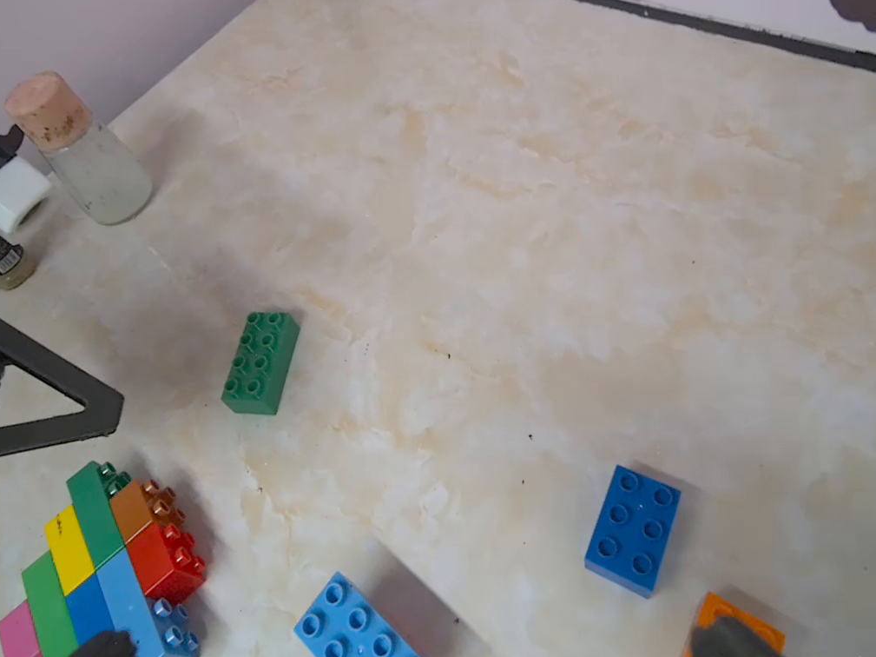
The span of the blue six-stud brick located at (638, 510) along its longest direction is 5.1 centimeters.
